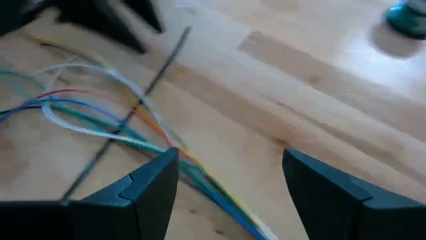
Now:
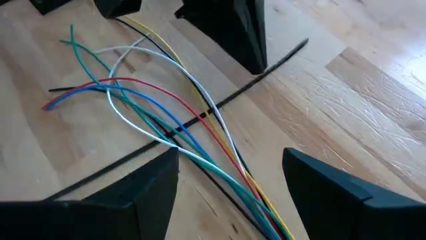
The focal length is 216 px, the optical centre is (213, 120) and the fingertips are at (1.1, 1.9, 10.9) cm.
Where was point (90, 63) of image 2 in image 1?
[25, 86]
